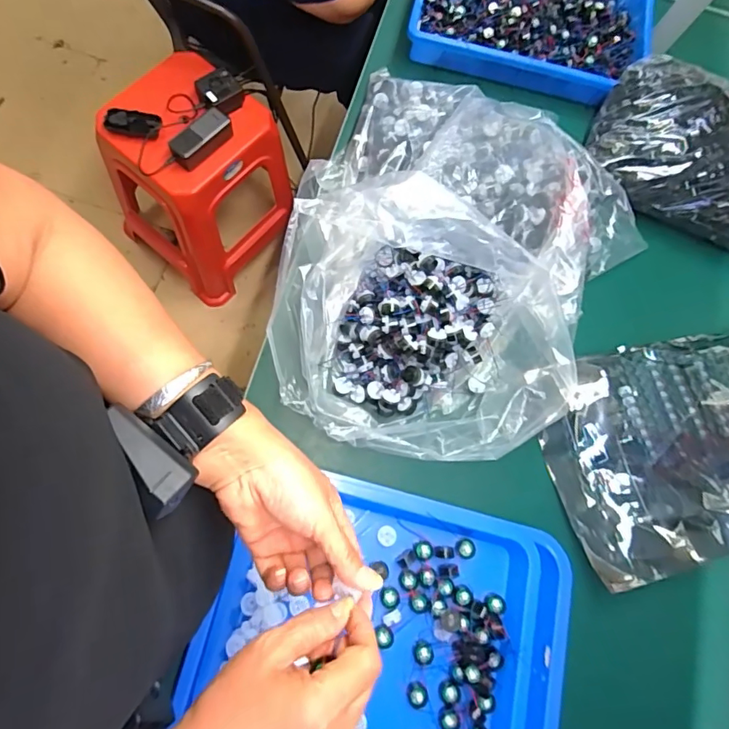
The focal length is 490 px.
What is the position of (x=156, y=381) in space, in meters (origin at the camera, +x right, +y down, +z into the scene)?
(-0.135, 0.009, 0.305)

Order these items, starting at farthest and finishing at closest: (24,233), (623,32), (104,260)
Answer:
(623,32) → (104,260) → (24,233)

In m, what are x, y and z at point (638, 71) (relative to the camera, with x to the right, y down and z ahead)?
(0.391, -0.425, 0.692)

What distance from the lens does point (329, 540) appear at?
0.338 m

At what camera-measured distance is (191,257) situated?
1209 mm

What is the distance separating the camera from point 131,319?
0.299 meters

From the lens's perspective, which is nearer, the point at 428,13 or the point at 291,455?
the point at 291,455

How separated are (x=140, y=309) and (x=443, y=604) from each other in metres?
0.462

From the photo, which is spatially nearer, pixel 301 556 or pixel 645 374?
pixel 301 556

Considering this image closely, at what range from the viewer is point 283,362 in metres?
0.581

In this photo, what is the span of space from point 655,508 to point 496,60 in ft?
2.158

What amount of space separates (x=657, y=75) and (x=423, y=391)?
0.562 m

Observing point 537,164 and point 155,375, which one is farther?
point 537,164

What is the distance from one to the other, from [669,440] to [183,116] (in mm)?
1015

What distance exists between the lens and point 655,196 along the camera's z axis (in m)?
0.689

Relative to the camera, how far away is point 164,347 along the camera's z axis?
0.308 metres

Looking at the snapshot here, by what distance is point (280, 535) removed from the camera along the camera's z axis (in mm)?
367

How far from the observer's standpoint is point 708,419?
2.138 feet

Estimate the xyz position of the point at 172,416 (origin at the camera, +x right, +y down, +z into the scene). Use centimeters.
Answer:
(-12.5, 3.2, 31.0)

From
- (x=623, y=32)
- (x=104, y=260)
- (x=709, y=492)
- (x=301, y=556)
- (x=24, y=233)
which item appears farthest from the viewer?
(x=623, y=32)

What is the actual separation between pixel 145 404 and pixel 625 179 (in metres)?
0.694

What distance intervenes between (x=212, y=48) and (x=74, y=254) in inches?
45.50

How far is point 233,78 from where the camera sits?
3.095 ft
